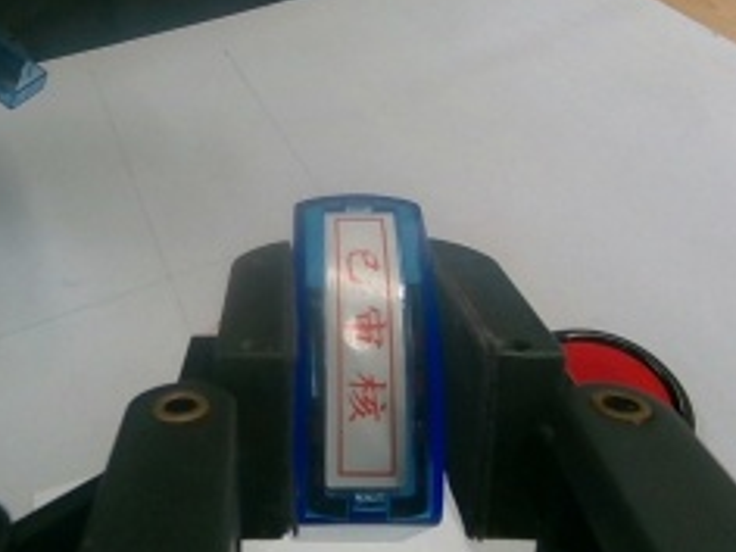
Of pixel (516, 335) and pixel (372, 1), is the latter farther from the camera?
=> yes
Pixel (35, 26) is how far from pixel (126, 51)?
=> ~72.7 centimeters
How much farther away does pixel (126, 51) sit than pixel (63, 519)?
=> ~41.1 centimeters
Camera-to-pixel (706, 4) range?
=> ~52.5 centimeters
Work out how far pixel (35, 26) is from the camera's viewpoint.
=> ~105.2 centimeters
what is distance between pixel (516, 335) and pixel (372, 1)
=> ~48.2 centimeters
